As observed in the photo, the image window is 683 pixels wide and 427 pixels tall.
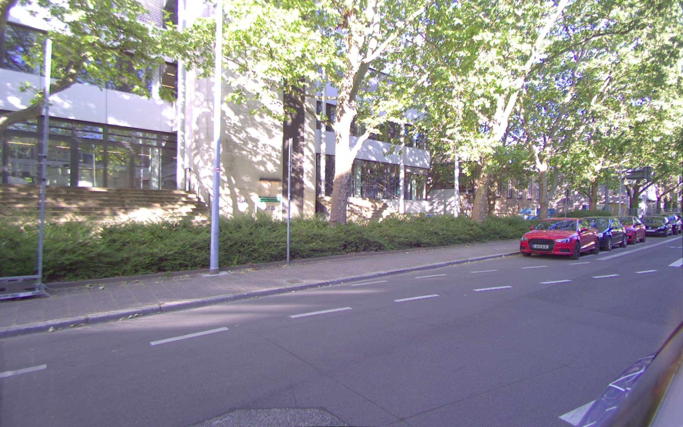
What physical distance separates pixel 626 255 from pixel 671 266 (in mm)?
2898

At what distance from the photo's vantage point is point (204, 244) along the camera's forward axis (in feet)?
28.0

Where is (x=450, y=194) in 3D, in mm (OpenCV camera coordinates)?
(13853, -1744, 43194)

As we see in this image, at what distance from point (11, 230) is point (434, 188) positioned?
39.7m

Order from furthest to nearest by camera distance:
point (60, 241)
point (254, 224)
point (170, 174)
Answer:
1. point (170, 174)
2. point (254, 224)
3. point (60, 241)

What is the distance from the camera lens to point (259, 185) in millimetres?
17715

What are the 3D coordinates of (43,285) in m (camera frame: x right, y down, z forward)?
(-5.06, 1.26, 6.09)

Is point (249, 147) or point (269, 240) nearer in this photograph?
point (269, 240)

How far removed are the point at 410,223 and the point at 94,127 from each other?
1964cm

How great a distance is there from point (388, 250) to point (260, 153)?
29.5ft

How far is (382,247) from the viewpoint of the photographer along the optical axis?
39.2ft

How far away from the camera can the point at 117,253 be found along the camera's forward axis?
7270mm

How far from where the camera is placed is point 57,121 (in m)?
20.0

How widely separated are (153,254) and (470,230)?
505 inches

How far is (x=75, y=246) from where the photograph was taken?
684 centimetres

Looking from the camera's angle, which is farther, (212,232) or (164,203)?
(164,203)

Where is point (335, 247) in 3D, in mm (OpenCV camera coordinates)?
(-46, 1089, 10583)

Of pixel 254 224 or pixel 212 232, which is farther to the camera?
pixel 254 224

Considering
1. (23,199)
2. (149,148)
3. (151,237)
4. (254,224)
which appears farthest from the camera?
(149,148)

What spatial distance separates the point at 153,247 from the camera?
7.76m

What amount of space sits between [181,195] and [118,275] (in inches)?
366

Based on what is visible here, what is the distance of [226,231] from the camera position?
30.6 feet

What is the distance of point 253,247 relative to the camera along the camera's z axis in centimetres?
911
